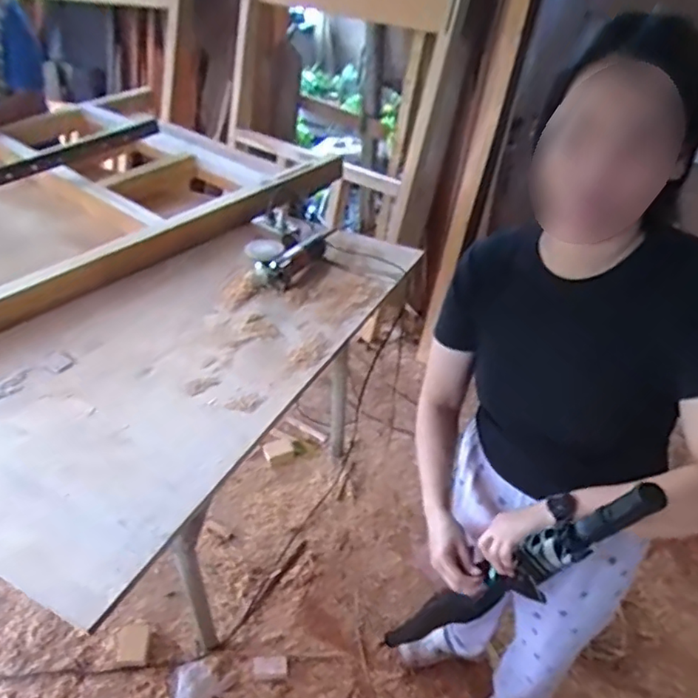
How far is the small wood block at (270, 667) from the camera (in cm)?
155.0
